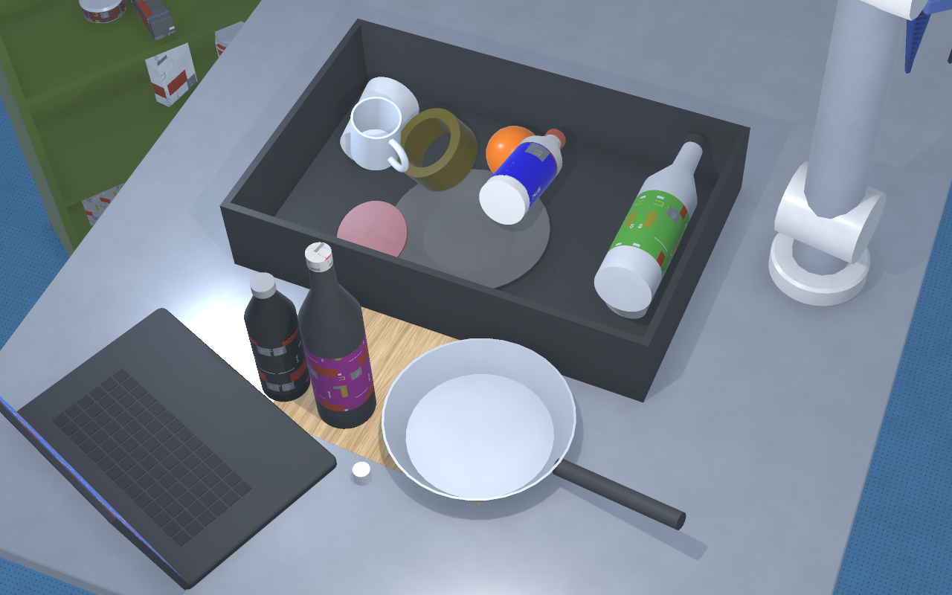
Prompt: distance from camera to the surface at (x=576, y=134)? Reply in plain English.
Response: The depth of the surface at (x=576, y=134) is 7.0 ft.

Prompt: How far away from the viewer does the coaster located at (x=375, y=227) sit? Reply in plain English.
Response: Measured from the camera, the coaster located at (x=375, y=227) is 6.7 ft away.

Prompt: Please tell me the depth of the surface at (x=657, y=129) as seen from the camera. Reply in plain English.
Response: The depth of the surface at (x=657, y=129) is 6.8 ft.

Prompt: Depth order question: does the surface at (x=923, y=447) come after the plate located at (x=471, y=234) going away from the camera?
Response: Yep

